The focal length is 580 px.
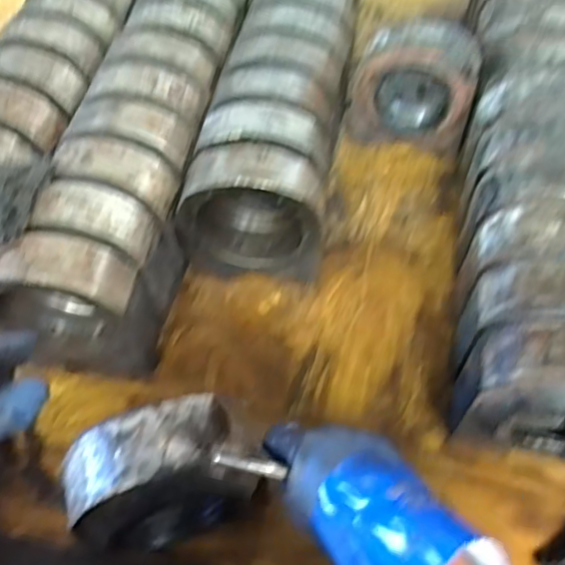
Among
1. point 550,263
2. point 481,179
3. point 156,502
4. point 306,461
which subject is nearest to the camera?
point 306,461

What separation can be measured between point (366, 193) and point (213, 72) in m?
0.385

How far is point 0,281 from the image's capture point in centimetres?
75.7

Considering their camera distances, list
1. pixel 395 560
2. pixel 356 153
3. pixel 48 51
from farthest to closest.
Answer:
pixel 356 153 → pixel 48 51 → pixel 395 560

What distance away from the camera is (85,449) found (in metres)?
0.628

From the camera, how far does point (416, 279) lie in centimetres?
104.4

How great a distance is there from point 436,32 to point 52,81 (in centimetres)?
71.0

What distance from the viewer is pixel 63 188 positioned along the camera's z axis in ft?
2.753

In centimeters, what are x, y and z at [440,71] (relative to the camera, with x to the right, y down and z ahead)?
(28.7, -38.2, 104.3)

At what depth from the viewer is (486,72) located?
3.638 feet

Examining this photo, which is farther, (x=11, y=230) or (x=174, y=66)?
(x=174, y=66)

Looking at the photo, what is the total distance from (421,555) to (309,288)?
2.332 feet

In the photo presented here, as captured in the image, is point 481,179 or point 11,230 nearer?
point 11,230

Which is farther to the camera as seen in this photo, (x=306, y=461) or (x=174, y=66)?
(x=174, y=66)

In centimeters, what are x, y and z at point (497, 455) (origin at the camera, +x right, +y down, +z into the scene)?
(32.7, 26.3, 87.4)

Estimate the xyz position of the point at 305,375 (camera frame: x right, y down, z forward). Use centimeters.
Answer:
(3.8, 15.1, 93.3)

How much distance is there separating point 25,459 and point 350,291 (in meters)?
0.585

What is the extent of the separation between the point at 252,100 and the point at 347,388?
1.651 feet

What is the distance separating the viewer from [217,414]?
25.61 inches

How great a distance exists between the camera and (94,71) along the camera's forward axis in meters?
1.094

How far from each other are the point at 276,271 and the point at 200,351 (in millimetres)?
189

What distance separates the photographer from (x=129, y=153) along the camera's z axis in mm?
907

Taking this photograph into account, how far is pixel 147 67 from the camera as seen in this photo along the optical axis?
39.57 inches
